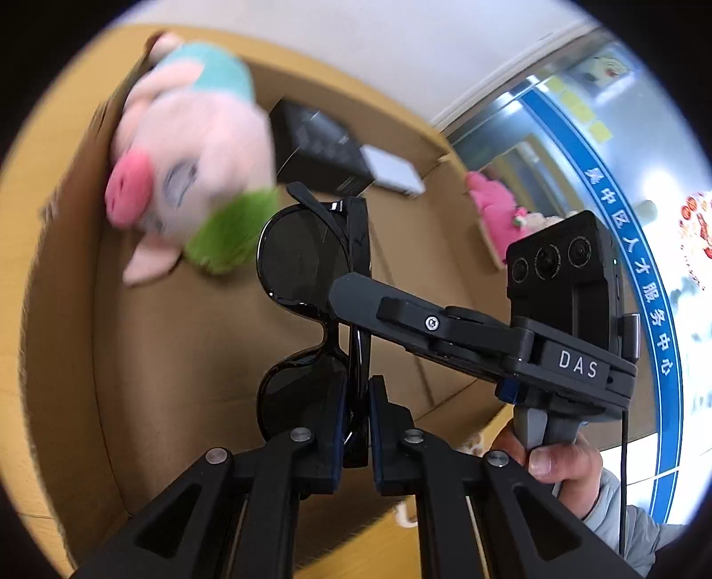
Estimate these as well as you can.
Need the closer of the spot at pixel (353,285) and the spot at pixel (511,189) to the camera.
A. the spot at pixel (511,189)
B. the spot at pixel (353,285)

B

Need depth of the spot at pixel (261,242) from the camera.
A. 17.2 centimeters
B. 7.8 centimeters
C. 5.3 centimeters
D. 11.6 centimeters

D

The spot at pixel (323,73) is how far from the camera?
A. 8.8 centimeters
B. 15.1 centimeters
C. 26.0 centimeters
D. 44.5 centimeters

D

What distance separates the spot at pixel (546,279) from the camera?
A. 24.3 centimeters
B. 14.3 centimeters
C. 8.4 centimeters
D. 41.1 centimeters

B

